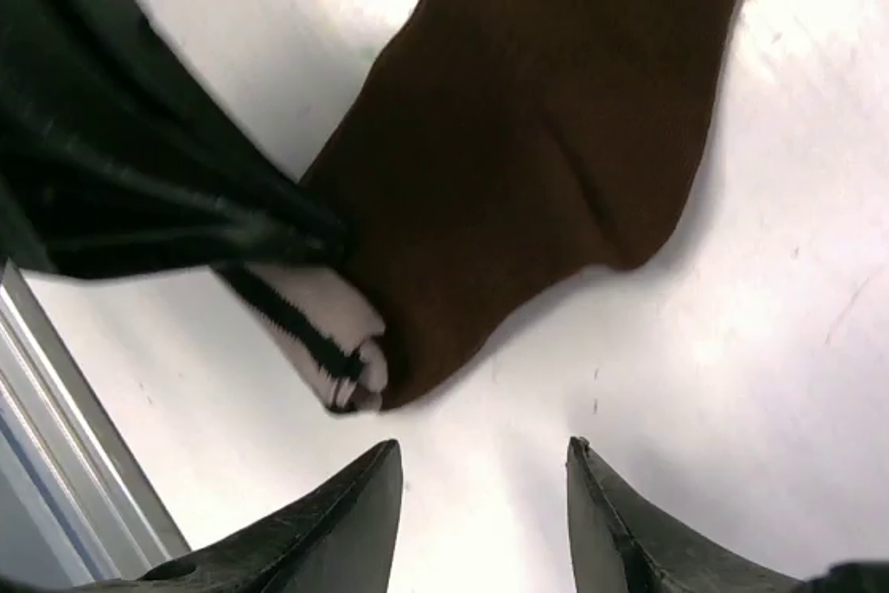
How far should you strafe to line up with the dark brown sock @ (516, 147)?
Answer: Right: 0.8 centimetres
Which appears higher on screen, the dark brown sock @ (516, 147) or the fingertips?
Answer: The dark brown sock @ (516, 147)
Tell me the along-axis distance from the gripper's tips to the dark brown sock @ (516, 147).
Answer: 7.3 centimetres
